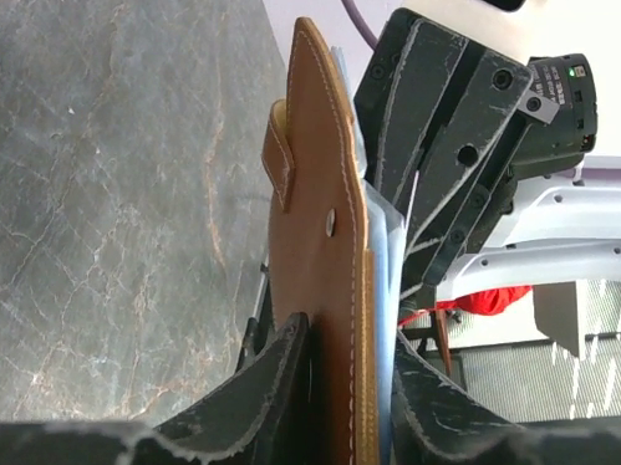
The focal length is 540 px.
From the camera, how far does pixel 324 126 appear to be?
0.445ft

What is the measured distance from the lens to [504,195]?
0.330 m

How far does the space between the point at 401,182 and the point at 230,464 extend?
15.6cm

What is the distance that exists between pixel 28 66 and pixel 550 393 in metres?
4.415

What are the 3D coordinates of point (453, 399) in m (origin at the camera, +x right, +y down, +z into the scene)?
(0.023, 0.027, 0.083)

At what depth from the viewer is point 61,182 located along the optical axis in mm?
256

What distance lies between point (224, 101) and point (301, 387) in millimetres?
382

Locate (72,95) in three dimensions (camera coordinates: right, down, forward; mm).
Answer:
(-116, -67, 273)

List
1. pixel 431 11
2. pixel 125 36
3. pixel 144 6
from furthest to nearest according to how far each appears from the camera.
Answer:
pixel 144 6, pixel 125 36, pixel 431 11

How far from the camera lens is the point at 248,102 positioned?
518 millimetres

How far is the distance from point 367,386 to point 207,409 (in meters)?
0.028

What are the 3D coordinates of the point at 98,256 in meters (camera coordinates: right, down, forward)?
(-0.104, 0.012, 0.273)

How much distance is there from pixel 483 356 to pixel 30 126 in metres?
4.320

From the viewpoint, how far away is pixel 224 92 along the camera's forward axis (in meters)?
0.461

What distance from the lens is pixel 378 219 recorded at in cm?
11.1

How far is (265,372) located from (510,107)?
0.510ft

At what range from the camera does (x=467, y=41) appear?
0.206 metres

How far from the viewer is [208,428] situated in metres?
0.073

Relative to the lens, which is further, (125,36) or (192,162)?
(192,162)

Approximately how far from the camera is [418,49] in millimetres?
208

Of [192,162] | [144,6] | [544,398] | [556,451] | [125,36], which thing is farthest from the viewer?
[544,398]

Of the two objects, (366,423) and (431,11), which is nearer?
(366,423)
